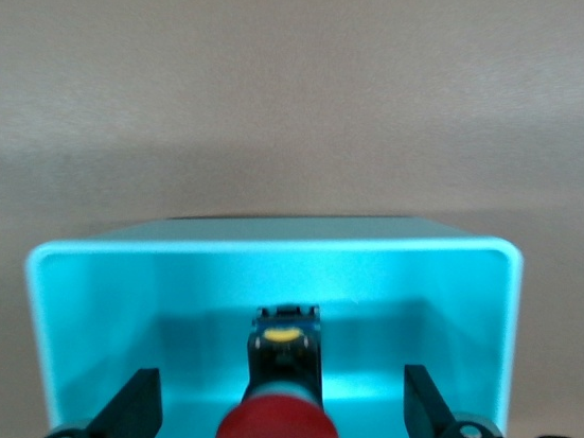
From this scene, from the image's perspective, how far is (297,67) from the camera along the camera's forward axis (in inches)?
6.87

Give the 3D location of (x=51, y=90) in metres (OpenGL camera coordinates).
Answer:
(-0.103, 0.055, -0.180)

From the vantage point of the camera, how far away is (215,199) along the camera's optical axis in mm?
186

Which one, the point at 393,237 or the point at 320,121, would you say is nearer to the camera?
the point at 393,237

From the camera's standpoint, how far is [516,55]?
17.0 centimetres

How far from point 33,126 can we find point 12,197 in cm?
3.4

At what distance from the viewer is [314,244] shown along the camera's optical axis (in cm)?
11.8

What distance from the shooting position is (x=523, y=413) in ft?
0.66

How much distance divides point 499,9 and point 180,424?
22.8 cm

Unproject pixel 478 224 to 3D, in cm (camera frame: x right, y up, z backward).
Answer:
(8.6, -0.2, -18.4)

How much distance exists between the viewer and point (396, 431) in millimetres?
181

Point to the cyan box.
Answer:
[276,247]

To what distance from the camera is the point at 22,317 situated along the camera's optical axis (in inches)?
7.88

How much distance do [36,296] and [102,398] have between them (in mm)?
52

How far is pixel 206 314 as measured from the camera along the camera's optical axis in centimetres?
19.6

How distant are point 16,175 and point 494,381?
209 mm

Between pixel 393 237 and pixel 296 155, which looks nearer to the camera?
pixel 393 237

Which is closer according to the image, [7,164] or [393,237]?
[393,237]
